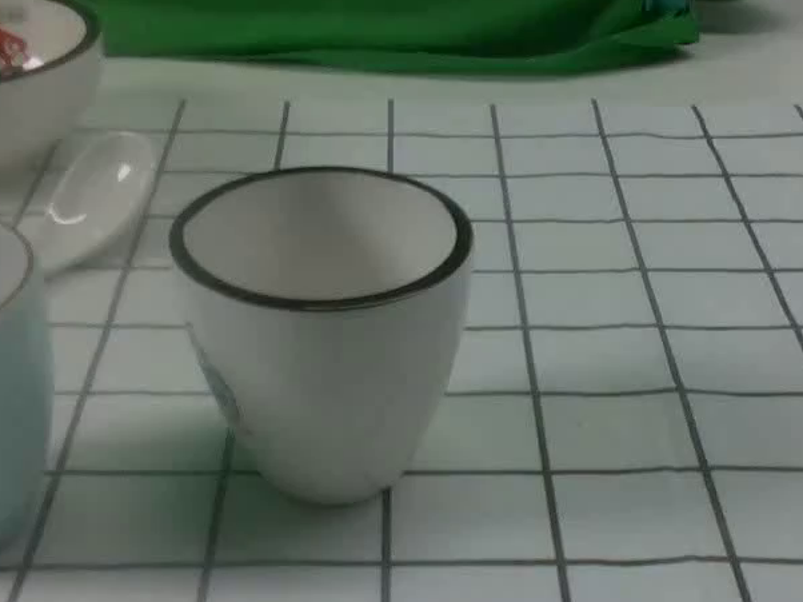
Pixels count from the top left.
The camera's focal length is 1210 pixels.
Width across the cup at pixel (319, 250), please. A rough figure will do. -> 7 centimetres
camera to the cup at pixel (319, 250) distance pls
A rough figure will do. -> 35 centimetres
